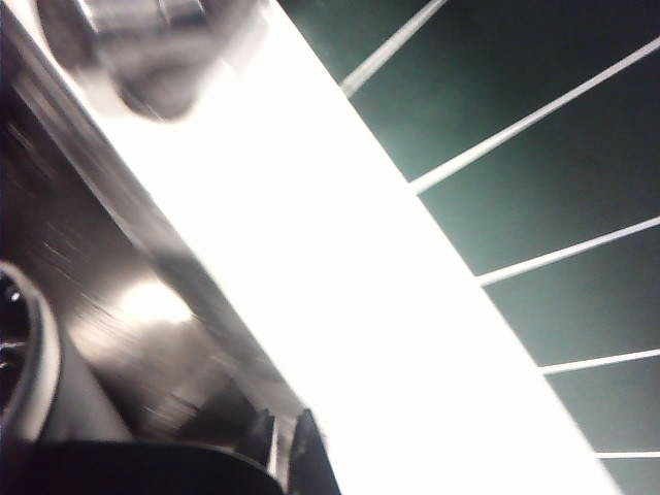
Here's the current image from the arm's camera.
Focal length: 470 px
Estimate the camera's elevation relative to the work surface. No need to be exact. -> Approx. 9 inches.
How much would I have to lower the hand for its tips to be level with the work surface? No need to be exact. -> Approx. 6 inches.
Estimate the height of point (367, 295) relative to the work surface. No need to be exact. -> Approx. 0 inches.
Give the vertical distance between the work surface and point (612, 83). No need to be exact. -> Approx. 7 inches.
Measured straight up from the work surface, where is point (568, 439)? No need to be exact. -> Approx. 2 inches.
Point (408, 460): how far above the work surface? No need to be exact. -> Approx. 0 inches.
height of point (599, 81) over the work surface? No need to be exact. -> Approx. 7 inches.
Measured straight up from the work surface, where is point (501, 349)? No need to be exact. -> Approx. 2 inches.
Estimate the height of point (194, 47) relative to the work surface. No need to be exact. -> Approx. 3 inches.
